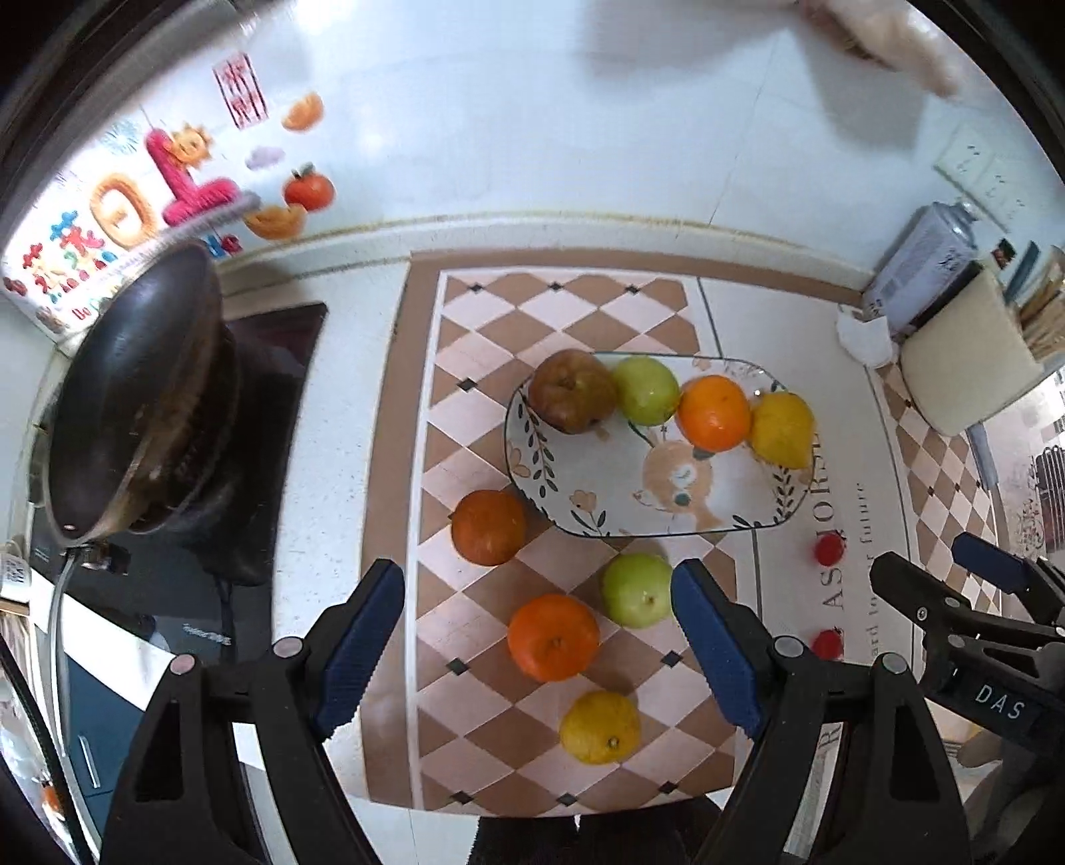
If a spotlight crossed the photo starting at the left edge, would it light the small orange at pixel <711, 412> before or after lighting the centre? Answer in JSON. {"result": "after"}
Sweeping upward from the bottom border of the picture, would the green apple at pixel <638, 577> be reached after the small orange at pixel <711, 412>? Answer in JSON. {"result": "no"}
